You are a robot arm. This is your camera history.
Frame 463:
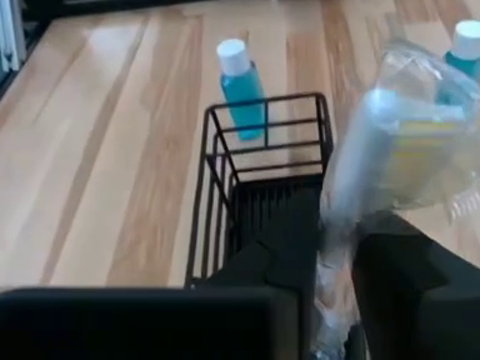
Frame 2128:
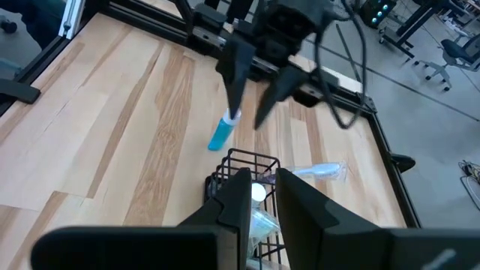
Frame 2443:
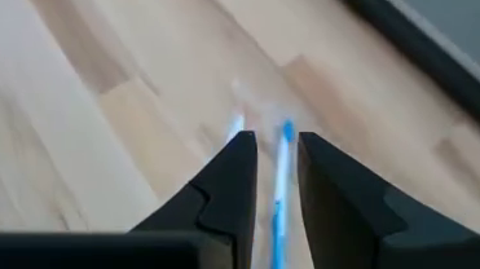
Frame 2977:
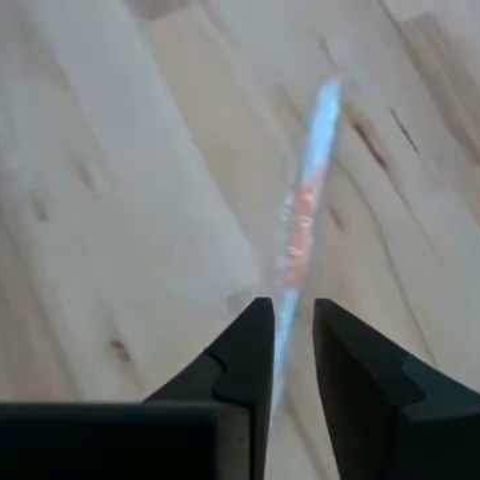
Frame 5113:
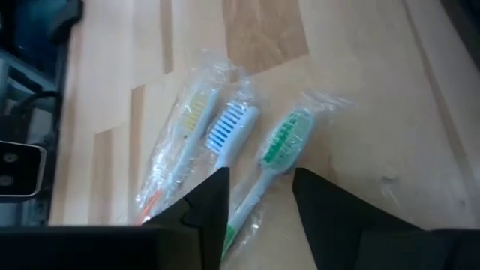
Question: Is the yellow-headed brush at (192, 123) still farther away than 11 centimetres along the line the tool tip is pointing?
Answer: Nope

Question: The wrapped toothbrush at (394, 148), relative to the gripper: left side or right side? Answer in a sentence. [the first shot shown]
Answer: That's right.

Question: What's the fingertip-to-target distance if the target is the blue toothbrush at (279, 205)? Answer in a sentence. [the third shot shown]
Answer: The blue toothbrush at (279, 205) is 18.3 centimetres away.

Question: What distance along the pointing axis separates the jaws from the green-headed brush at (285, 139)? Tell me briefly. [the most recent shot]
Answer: 0.9 centimetres from the fingertips.

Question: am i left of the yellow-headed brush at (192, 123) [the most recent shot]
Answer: Nope

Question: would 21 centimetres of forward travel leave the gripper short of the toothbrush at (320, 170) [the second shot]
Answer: Nope

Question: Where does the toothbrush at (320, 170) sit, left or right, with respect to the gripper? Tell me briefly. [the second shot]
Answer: Right, I think.

